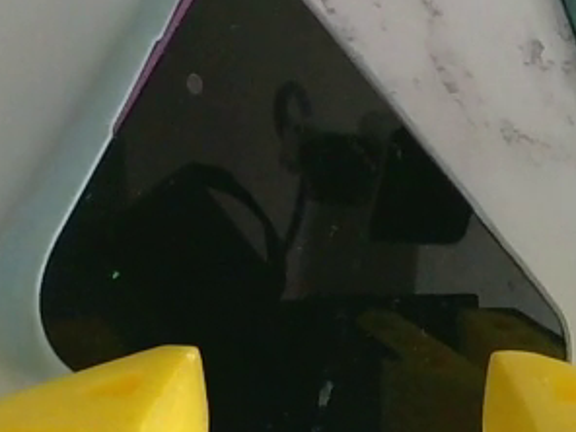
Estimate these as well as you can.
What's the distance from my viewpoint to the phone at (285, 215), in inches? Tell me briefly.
The estimated depth of the phone at (285, 215) from the camera is 5.0 inches.

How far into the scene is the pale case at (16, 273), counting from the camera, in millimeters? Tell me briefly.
The pale case at (16, 273) is at a depth of 100 millimeters.

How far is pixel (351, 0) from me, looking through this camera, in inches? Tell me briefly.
Pixel (351, 0) appears at a camera distance of 6.2 inches.

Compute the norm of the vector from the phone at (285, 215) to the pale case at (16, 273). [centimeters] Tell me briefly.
From the phone at (285, 215) to the pale case at (16, 273) it is 4.4 centimeters.

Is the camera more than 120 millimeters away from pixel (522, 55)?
yes

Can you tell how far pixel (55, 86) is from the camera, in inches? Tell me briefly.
The distance between the lens and pixel (55, 86) is 4.2 inches.

